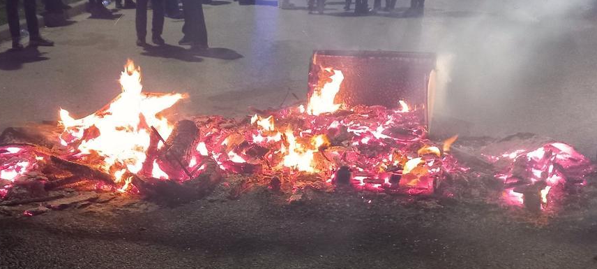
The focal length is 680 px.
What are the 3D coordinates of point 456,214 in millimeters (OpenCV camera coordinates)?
(995, 502, 4362)

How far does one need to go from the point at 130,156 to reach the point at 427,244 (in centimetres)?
231

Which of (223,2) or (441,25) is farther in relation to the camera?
(223,2)

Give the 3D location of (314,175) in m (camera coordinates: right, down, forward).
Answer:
(0.12, 0.30, 4.88)

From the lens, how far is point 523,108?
6.90 metres

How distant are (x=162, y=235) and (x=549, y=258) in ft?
7.18

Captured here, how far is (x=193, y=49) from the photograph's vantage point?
984cm

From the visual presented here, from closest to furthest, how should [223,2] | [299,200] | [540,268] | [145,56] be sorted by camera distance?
[540,268] → [299,200] → [145,56] → [223,2]

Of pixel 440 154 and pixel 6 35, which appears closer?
pixel 440 154

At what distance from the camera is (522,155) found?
520 cm

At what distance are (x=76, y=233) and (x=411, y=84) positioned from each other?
126 inches

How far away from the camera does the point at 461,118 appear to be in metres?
6.55

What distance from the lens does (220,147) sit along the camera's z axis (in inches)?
210

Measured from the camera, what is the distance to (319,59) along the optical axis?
19.9ft

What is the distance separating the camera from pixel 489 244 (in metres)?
3.96

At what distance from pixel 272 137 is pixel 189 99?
2.04 m

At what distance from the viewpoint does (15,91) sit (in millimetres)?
7363

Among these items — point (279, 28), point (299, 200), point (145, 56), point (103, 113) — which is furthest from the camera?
point (279, 28)

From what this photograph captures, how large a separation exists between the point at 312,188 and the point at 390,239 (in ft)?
2.86

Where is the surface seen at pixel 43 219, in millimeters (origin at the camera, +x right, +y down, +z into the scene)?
(-1601, 536, 4158)

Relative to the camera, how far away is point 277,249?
3.84m

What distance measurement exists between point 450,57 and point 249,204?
316 cm

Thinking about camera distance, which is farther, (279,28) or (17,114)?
(279,28)
